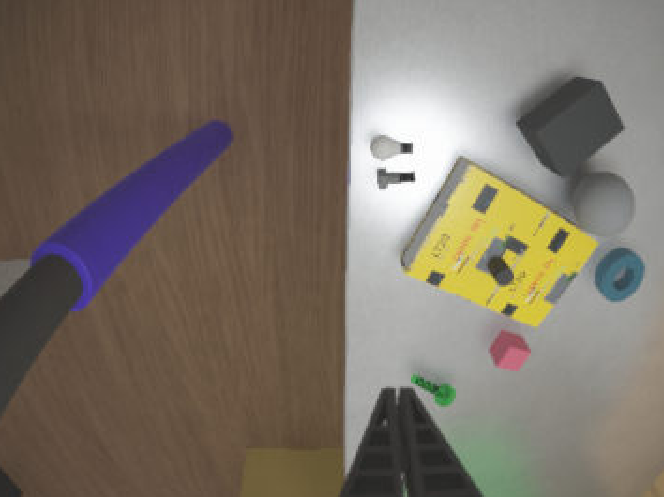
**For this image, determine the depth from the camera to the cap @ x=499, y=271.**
approx. 35.6 centimetres

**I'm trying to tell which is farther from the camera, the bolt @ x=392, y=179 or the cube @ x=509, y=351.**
the cube

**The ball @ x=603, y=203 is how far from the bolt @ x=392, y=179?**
approx. 19.8 centimetres

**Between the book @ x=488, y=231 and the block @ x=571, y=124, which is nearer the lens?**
the block

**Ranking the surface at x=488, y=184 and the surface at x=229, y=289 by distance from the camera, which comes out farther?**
the surface at x=229, y=289

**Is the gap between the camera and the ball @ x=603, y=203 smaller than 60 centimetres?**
yes

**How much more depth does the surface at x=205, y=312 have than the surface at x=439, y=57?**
approx. 99.5 centimetres

